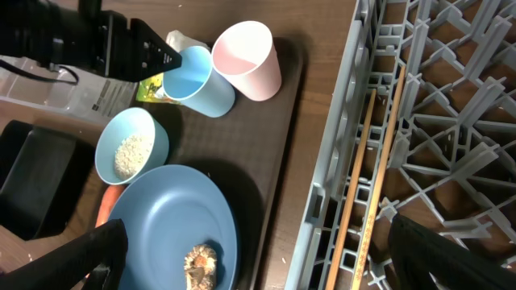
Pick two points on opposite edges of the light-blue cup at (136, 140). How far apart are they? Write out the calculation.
Real span ≈ 12.1 cm
Endpoints: (95, 164), (162, 126)
Span in the image = √((162 − 95)² + (164 − 126)²) = 77 px
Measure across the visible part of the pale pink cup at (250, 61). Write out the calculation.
Real span ≈ 7.4 cm
Endpoints: (214, 68), (277, 56)
Span in the image = √((277 − 214)² + (68 − 56)²) = 64 px
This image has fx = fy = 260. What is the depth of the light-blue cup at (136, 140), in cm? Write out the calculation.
Depth = focal length × real span / span in the image = 260 × 12.1 / 77 = 40.9 cm
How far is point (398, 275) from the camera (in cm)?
8.4
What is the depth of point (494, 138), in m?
0.242
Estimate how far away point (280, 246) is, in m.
0.301
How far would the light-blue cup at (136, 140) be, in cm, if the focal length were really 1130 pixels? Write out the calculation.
Depth = focal length × real span / span in the image = 1130 × 12.1 / 77 = 177.6 cm
